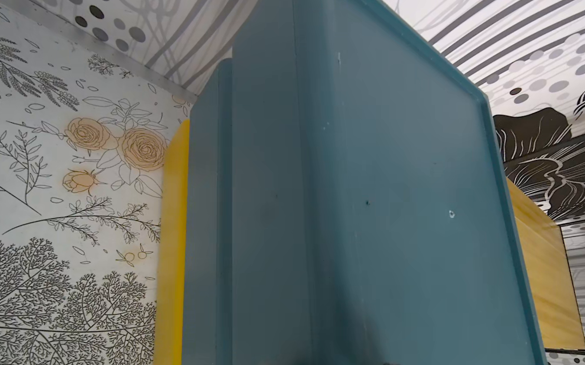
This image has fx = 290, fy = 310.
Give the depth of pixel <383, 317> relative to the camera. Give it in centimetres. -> Its depth is about 10.0 cm.
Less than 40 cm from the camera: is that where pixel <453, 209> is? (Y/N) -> Y.
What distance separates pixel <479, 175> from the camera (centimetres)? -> The camera is 18.9 cm from pixel <479, 175>.
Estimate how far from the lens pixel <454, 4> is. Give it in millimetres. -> Maybe 244 mm.
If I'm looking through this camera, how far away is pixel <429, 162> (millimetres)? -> It's about 156 mm away.
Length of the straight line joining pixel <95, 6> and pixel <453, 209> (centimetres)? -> Approximately 32.7 cm.
